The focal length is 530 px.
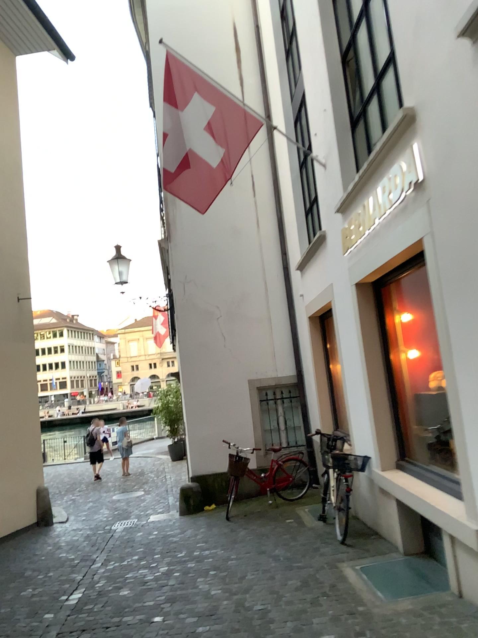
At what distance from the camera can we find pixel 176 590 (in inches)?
186

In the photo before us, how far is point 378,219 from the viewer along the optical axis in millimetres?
4383

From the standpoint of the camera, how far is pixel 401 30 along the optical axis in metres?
3.72

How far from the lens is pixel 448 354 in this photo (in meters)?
3.45

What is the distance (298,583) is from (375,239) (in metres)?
2.97

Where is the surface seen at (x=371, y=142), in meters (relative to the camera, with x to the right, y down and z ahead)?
(1.24, -1.58, 4.93)

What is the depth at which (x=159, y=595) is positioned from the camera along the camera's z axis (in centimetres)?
469

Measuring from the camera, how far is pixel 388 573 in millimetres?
4316

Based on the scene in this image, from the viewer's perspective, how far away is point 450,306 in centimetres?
339

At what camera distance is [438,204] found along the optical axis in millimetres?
3361

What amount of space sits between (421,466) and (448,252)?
2042 millimetres

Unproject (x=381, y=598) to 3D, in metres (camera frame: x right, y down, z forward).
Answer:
(1.06, 2.12, 3.93)

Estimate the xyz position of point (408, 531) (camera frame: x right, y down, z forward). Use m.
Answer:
(1.47, 1.89, 4.59)

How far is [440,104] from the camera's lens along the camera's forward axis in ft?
10.4
